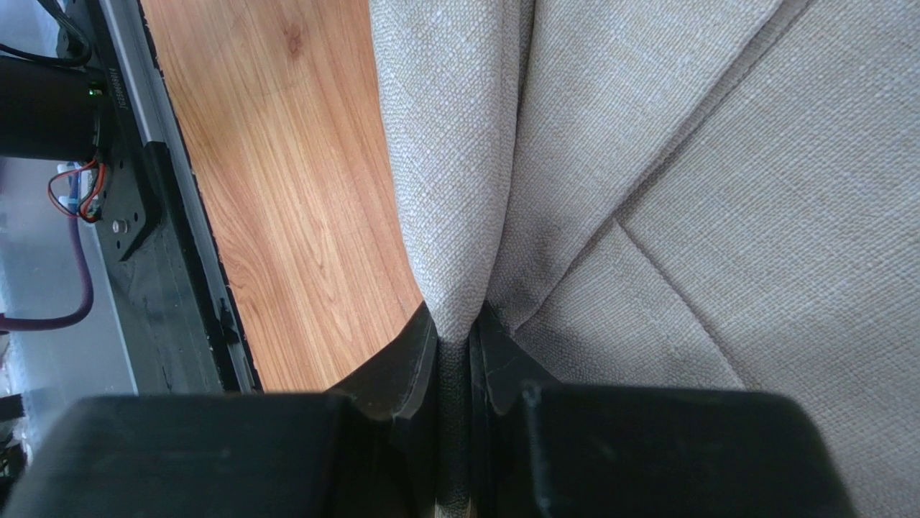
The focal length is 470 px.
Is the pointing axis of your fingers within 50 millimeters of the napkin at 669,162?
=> No.
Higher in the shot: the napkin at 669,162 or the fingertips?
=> In the shot, the napkin at 669,162 appears higher than the fingertips.
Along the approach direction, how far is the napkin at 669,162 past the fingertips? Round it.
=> Still 0.01 meters.
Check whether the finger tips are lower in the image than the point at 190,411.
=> No.
